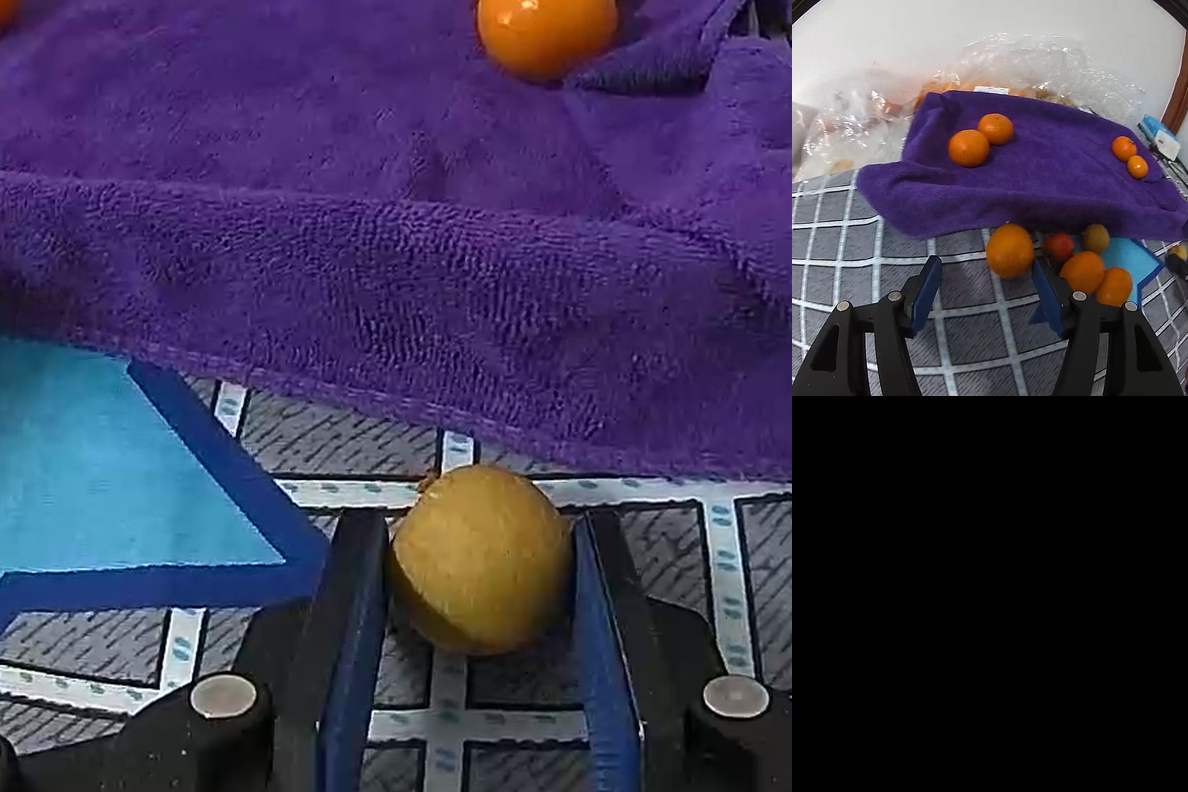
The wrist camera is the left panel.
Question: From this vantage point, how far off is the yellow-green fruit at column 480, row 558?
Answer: 10.7 centimetres

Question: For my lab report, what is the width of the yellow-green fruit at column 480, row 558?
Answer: 2.5 centimetres

